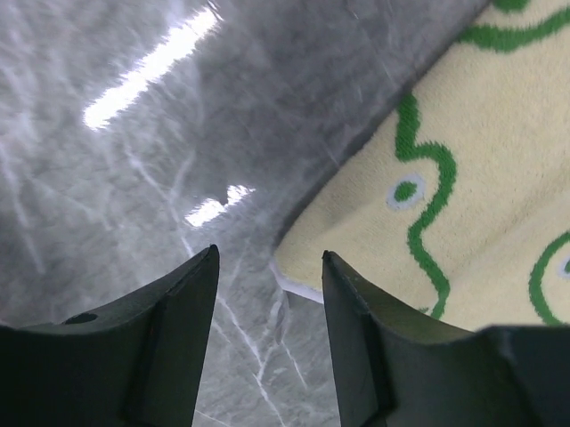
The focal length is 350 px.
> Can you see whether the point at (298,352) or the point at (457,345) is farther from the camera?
The point at (298,352)
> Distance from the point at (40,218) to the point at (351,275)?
15.0cm
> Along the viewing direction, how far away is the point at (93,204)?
16.4cm
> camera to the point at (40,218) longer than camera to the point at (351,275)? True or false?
True
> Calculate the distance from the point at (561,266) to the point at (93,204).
25.8cm
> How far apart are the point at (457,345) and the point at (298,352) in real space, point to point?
20.3cm
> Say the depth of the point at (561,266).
20.1cm
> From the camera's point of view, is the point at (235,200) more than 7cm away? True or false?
True
